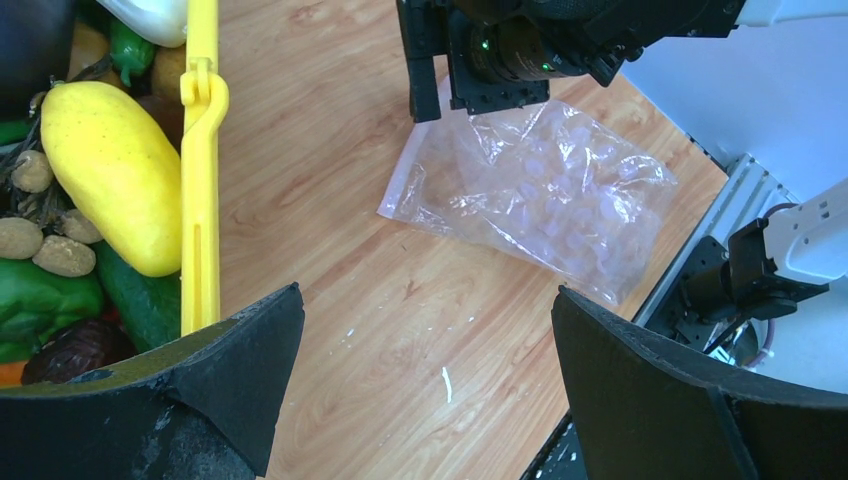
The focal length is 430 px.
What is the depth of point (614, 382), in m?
0.100
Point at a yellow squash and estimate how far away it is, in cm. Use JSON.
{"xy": [113, 157], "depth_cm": 22.9}
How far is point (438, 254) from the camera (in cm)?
47.4
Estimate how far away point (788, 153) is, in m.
0.659
